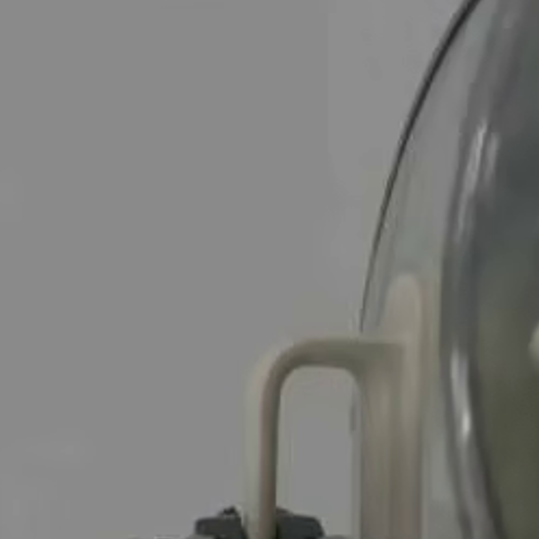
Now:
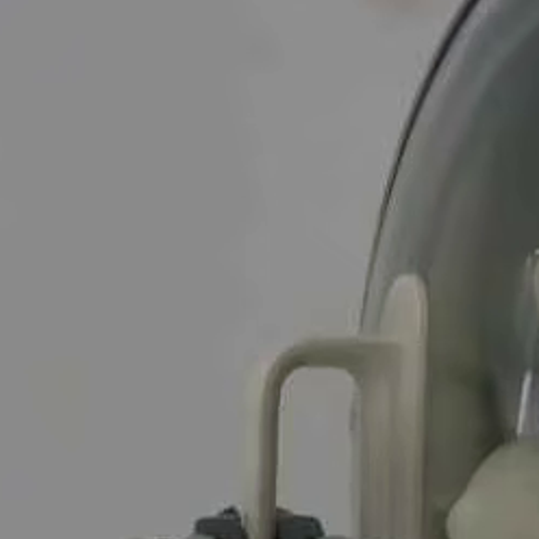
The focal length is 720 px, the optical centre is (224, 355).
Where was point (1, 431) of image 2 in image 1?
[45, 352]
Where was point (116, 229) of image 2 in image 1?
[161, 154]
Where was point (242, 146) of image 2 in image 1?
[286, 73]
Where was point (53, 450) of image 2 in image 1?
[96, 372]
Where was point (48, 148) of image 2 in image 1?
[95, 75]
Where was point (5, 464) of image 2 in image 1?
[49, 385]
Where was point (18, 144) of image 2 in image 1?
[65, 71]
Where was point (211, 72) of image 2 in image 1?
[256, 1]
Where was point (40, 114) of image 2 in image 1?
[86, 41]
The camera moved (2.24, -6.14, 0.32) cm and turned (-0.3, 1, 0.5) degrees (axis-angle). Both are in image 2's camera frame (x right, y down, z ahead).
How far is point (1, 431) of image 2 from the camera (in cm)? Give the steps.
Same point in image 1: (45, 352)
Lens distortion: small
With the camera's turn undone = (45, 352) rotated by (0.3, -1, -0.5) degrees = (32, 350)
Disparity in y = 350 - 431 = -81 px
Pixels from centre = 350 - 355 = -5 px
Depth = (focal length × move down - pixels from centre × move ahead) / disparity = (720 × (-6.14) - (-5) × 0.32) / (-81) = (-4420.8 - (-1.6)) / (-81) = -4419.2 / (-81) = 54.6 cm
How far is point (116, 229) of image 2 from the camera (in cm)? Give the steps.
Same point in image 1: (161, 154)
Lens distortion: small
With the camera's turn undone = (161, 154) rotated by (0.3, -1, -0.5) degrees = (146, 150)
Disparity in y = 150 - 229 = -79 px
Pixels from centre = 150 - 355 = -205 px
Depth = (focal length × move down - pixels from centre × move ahead) / disparity = (720 × (-6.14) - (-205) × 0.32) / (-79) = (-4420.8 - (-65.6)) / (-79) = -4355.2 / (-79) = 55.1 cm
